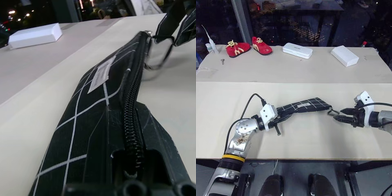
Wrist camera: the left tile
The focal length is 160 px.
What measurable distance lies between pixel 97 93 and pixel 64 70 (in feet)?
0.707

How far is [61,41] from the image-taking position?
1.753 ft

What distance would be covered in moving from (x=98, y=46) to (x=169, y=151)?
0.390 metres

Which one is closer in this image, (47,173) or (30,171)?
(47,173)

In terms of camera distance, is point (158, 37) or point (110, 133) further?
point (158, 37)

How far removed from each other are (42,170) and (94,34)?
48.1 centimetres

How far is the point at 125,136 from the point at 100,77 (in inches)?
4.03

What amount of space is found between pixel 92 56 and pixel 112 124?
315 millimetres

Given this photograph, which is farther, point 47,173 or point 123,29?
point 123,29

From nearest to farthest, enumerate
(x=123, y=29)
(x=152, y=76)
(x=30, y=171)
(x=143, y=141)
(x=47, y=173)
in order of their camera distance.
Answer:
(x=143, y=141) < (x=47, y=173) < (x=30, y=171) < (x=152, y=76) < (x=123, y=29)

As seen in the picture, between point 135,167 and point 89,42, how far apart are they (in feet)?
1.431

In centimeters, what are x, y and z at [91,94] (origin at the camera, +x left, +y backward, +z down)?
(0.6, -14.6, -0.3)

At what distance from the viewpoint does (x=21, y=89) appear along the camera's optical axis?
0.303 m

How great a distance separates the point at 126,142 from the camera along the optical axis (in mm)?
63

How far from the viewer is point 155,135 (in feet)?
0.211

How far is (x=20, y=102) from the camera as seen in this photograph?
0.878 feet

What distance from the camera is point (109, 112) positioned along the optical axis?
0.076 meters

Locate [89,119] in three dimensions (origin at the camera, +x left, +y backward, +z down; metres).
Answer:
(0.006, -0.123, 0.016)

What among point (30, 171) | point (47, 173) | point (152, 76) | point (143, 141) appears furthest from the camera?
point (152, 76)

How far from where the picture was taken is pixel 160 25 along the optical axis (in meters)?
0.250

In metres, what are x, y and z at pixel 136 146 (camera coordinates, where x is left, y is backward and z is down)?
(-0.015, -0.061, 0.019)

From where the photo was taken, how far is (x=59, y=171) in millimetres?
110

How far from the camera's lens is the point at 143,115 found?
7.3 centimetres
